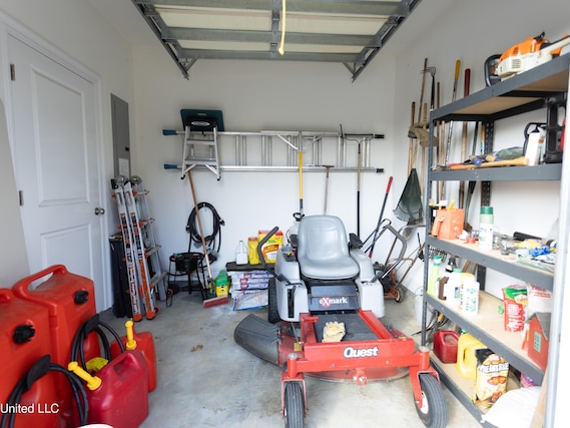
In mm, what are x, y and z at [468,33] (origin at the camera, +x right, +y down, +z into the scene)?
(1472, -1447, 2552)

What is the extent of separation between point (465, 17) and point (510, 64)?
5.33 feet

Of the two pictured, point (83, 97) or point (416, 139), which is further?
point (416, 139)

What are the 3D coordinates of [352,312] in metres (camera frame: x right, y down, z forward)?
(0.50, 0.73, 2.39)

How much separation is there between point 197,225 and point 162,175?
70 cm

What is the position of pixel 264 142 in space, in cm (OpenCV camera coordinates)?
(-23, -84, 380)

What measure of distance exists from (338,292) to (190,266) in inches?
69.5

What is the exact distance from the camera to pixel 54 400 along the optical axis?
4.57 feet

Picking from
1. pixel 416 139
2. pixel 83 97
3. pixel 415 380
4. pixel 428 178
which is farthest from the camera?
pixel 416 139

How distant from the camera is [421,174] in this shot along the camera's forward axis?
3.24 meters

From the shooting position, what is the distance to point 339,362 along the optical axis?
1604mm

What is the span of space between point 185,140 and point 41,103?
1448 millimetres

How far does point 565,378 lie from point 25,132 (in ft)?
9.55

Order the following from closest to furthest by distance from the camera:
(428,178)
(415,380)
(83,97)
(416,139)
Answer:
(415,380) → (428,178) → (83,97) → (416,139)

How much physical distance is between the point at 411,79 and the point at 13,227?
3679mm

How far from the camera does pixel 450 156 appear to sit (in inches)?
108

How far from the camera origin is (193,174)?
12.5 feet

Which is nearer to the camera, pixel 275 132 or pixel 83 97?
pixel 83 97

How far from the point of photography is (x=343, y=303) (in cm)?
234

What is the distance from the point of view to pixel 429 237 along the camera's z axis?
203 centimetres

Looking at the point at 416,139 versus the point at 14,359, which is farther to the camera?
the point at 416,139

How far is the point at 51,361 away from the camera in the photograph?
1441 millimetres

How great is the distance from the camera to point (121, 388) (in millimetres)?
1448
